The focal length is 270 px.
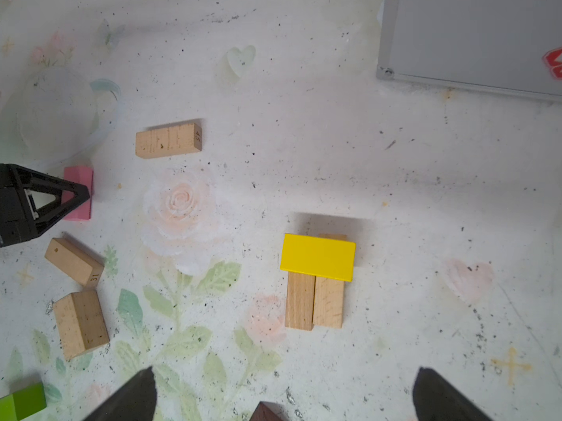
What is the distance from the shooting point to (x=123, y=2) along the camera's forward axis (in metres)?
0.36

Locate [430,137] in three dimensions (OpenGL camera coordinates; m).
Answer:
(0.130, 0.058, -0.234)

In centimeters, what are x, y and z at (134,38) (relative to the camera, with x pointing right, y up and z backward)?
(-18.2, 19.7, -35.0)

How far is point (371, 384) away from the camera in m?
0.21

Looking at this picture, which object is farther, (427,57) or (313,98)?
(313,98)

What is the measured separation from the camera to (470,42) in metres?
0.19

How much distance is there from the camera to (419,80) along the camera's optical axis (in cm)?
23.7

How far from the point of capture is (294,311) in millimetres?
228

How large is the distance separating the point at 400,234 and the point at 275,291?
0.12 meters

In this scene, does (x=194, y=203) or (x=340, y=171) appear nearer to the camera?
(x=340, y=171)

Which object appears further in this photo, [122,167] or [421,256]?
[122,167]

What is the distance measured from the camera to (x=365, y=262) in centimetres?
23.2

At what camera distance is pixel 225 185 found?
11.16 inches

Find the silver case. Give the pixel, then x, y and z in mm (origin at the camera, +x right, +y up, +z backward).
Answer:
(508, 43), at (148, 100, -178)

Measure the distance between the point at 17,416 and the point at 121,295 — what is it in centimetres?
16.4

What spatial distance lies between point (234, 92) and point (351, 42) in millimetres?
126

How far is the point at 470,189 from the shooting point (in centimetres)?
21.8

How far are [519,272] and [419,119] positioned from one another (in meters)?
0.14
